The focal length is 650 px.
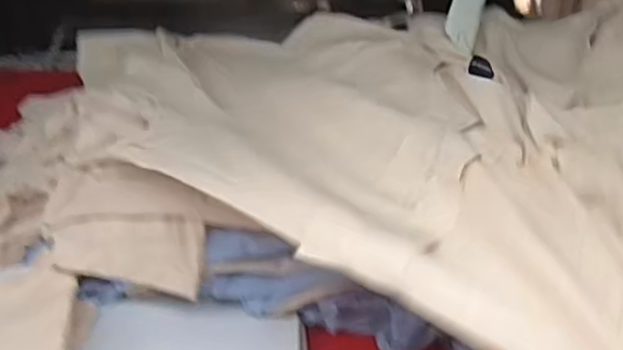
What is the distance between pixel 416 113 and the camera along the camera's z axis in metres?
0.58

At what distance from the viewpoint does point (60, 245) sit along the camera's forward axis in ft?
2.08

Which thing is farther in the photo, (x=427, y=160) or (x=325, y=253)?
(x=427, y=160)

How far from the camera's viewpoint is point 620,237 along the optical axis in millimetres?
419

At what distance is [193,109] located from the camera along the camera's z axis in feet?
2.10

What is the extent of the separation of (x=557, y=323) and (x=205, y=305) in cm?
38.2

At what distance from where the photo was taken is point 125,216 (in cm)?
62.9

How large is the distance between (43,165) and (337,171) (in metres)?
0.33

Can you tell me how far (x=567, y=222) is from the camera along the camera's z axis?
437 millimetres

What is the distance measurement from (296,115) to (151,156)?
128mm

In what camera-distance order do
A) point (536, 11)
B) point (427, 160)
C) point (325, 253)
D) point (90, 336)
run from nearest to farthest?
point (325, 253) < point (427, 160) < point (90, 336) < point (536, 11)

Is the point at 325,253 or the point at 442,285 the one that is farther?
the point at 325,253

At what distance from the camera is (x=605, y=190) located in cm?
45.4

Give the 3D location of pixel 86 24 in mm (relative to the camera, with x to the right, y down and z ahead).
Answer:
(-435, -298, 1411)

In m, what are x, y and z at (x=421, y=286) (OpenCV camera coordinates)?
(0.069, 0.069, 0.394)

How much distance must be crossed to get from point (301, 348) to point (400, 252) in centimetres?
22.3

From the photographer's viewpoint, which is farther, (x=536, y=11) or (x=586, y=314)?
(x=536, y=11)

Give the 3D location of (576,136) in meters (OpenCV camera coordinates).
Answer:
(0.223, -0.032, 0.521)

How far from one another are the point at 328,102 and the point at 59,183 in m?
0.26

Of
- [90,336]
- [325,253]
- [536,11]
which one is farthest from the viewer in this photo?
[536,11]

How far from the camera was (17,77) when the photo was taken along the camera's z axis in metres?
1.02

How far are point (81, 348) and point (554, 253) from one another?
1.406ft

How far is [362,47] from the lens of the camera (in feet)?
2.25
